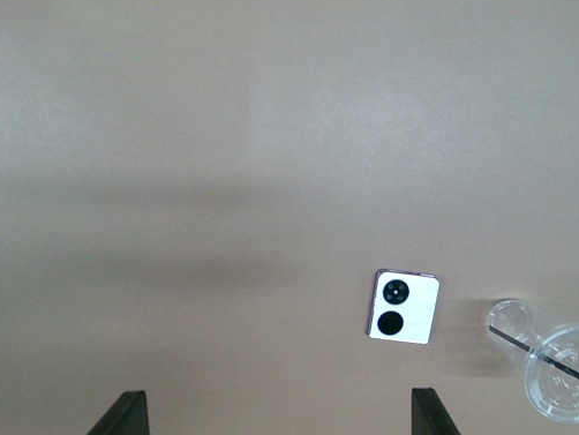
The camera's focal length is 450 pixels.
How far are the phone at <412, 308> and point <458, 411> from each other?

It's about 16 cm.

Taking 26 cm as the threshold, is the phone at <412, 308> beyond it from the camera?

Yes

Where along the depth axis is point <21, 411>, counting from the camera?

Approximately 58 cm.

Let me know the depth of point <576, 149>.

Maybe 51 cm.

At what distance from the camera does point <458, 411> appear?

56 cm.

From where the camera stands, is point <198, 413> or point <572, 76> closer?

Point <572, 76> is closer.

Give me the depth of point <190, 75>.

Somewhere near 51 cm.

